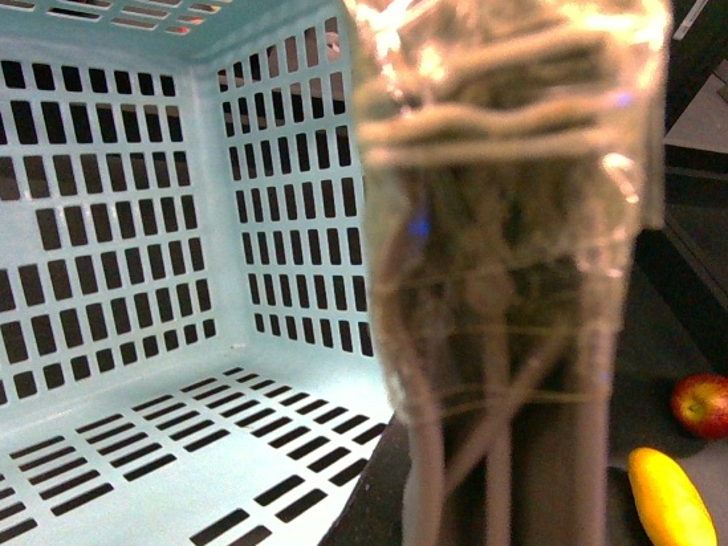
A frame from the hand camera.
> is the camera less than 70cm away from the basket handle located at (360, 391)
yes
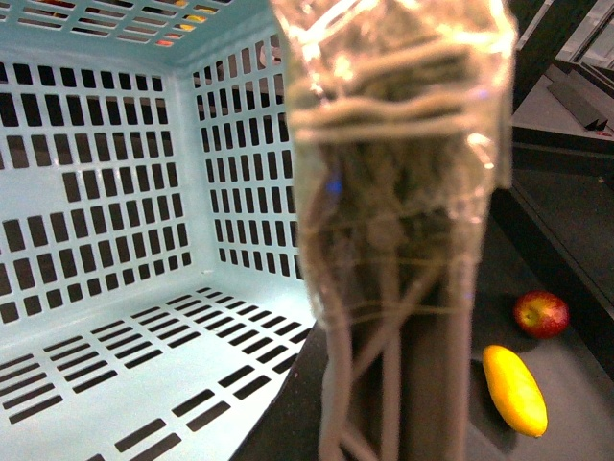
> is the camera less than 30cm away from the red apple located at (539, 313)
no
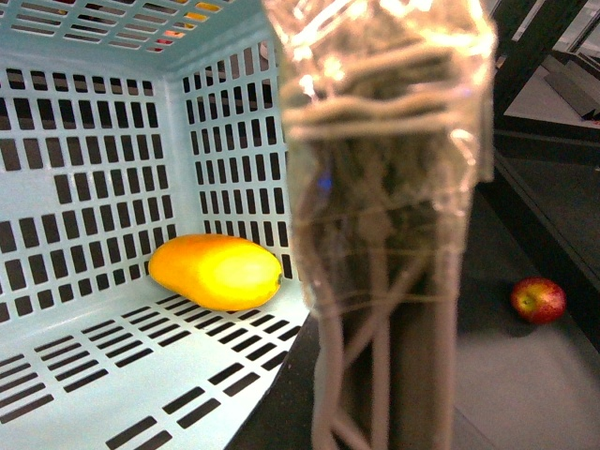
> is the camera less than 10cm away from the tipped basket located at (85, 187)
no
